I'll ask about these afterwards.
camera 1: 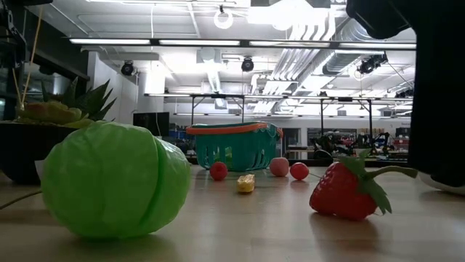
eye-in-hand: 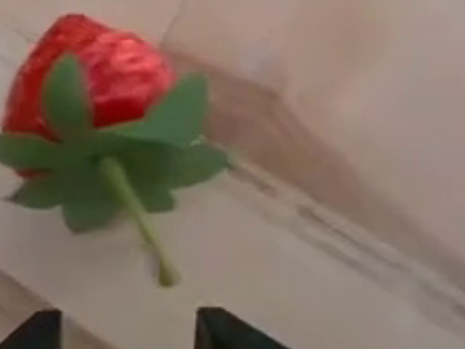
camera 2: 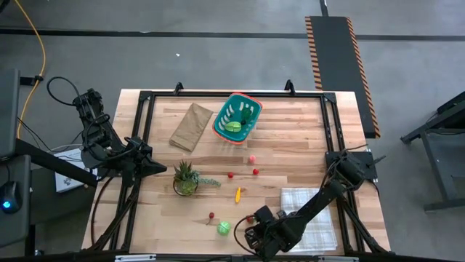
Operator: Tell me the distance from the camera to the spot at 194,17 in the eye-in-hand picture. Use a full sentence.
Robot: From the lens, the spot at 194,17 in the eye-in-hand picture is about 12.8 cm away.
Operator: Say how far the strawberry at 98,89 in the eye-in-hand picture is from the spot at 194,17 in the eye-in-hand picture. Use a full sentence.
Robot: A string stretched from the strawberry at 98,89 in the eye-in-hand picture to the spot at 194,17 in the eye-in-hand picture would measure 2.8 cm.
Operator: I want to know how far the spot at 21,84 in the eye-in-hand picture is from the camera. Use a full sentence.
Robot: The distance from the camera to the spot at 21,84 in the eye-in-hand picture is 11.0 cm.
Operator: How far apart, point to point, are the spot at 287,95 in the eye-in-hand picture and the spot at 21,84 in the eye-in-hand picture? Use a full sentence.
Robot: The actual distance between the spot at 287,95 in the eye-in-hand picture and the spot at 21,84 in the eye-in-hand picture is close to 4.7 cm.
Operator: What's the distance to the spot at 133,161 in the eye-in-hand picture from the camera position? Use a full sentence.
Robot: The spot at 133,161 in the eye-in-hand picture is at a depth of 11.6 cm.
